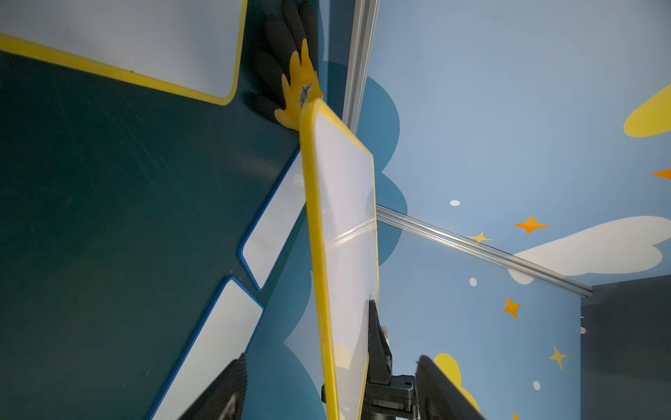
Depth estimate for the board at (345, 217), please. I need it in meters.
0.148 m
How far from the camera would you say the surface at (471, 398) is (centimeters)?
64.5 cm
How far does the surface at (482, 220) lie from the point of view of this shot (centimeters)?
66.4 cm
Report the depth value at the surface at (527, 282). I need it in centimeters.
76.5 cm
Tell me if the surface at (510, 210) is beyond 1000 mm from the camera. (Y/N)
N
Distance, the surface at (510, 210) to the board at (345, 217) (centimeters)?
63.5 cm
